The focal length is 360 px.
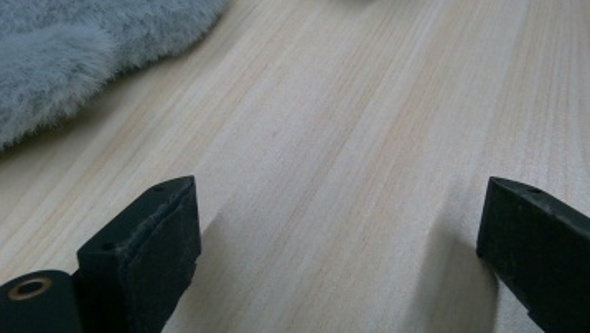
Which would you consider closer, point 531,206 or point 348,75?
point 531,206

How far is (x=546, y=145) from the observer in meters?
0.119

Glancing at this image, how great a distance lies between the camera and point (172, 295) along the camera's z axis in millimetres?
76

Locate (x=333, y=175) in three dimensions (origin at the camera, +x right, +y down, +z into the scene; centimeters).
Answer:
(1.3, 0.3, 11.6)

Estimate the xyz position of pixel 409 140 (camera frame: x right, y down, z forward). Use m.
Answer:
(0.039, -0.009, 0.122)

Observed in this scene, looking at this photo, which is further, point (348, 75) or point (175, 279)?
point (348, 75)

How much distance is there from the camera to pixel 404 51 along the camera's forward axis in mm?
141

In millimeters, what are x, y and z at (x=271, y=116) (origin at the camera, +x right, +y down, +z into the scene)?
(-8, -18, 128)

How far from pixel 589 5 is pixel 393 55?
0.095 m

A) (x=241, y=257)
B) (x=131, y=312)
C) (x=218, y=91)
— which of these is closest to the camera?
(x=131, y=312)

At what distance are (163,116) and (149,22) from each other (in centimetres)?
3.2

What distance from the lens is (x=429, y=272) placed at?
100mm

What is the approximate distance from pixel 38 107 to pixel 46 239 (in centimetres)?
3.9

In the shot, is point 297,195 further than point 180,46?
No

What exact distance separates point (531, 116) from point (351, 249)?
0.083 metres

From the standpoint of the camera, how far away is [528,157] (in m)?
0.117

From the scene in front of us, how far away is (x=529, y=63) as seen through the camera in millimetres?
137

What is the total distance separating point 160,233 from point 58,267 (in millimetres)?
53

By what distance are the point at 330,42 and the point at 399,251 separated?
0.087 m

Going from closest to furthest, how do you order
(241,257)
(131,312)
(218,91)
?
1. (131,312)
2. (241,257)
3. (218,91)

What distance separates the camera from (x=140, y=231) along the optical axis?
0.067m

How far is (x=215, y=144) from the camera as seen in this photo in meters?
0.123

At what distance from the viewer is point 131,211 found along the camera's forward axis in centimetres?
7.3
